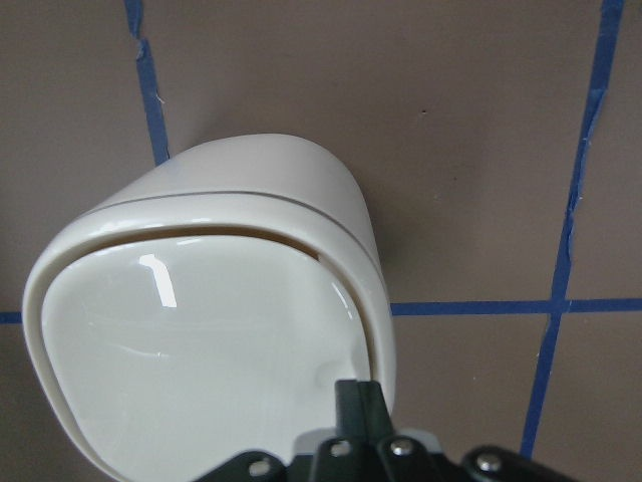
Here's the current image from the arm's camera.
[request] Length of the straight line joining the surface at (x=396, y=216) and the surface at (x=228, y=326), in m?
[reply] 0.156
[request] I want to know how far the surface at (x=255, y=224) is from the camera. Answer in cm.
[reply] 13.9
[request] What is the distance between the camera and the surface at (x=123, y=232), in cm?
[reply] 14.1
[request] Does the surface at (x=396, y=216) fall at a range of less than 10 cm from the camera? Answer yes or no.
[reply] no
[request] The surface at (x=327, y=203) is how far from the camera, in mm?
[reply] 166
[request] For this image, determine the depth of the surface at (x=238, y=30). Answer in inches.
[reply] 9.5
